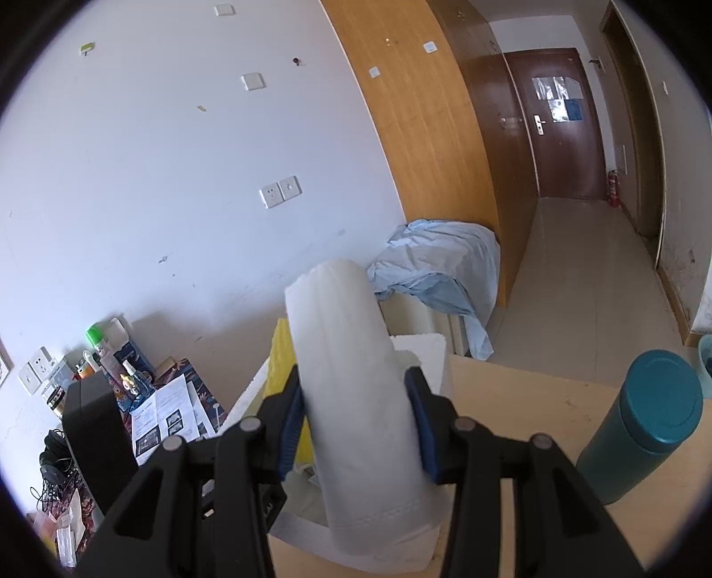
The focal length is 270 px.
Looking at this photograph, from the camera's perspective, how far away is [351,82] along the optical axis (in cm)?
114.0

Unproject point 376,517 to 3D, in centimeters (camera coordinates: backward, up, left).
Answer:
(-6.6, -6.7, -0.6)

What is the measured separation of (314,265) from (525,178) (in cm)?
211.9

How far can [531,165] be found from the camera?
7.998ft

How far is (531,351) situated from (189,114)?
1805mm

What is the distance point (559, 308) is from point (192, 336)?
183.9 centimetres

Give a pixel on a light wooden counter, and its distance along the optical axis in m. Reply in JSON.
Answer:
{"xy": [534, 400], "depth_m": 0.271}

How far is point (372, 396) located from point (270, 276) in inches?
39.35

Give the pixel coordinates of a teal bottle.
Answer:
[645,423]

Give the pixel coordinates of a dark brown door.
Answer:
[561, 125]

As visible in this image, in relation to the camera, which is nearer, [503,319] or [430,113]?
[430,113]

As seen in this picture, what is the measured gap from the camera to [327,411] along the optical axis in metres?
0.09

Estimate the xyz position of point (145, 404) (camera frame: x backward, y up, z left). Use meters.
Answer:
(-0.505, -0.260, 0.539)

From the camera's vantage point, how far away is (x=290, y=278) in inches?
42.82

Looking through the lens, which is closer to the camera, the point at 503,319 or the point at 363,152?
the point at 363,152

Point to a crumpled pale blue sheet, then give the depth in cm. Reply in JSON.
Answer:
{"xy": [445, 262], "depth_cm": 112.9}

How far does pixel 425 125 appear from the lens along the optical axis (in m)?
1.15

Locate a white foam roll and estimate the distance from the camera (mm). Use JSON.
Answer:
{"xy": [352, 378], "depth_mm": 91}

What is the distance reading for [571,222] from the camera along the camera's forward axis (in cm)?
205.7

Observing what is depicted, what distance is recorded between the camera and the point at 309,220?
3.658 feet

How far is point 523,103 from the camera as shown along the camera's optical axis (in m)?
2.18

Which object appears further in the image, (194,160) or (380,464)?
(194,160)
